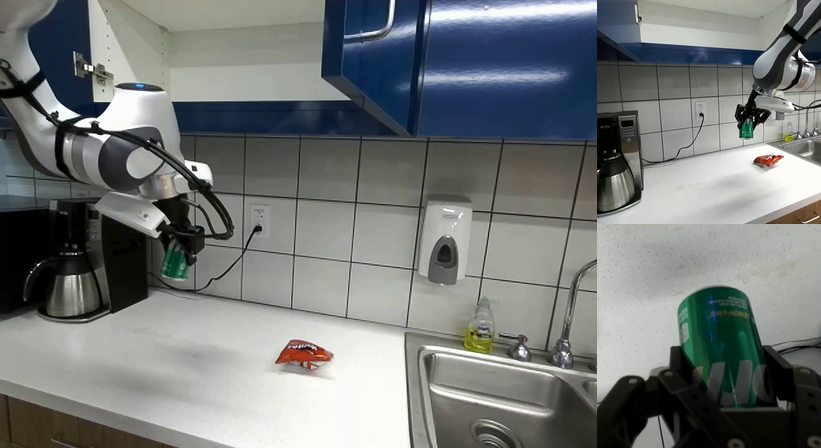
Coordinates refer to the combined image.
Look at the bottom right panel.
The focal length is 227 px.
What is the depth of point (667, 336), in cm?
56.2
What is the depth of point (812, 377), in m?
0.114
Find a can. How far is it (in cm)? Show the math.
Pixel: (720, 329)
Opposite edges: (687, 359), (759, 339)
Span in the image = √((759 − 687)² + (359 − 339)²) = 75 px
Physical span ≈ 4.8 cm
Distance from the camera = focal length × physical span / span in the image = 227 × 4.8 / 75 = 14.5 cm
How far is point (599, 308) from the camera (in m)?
0.457
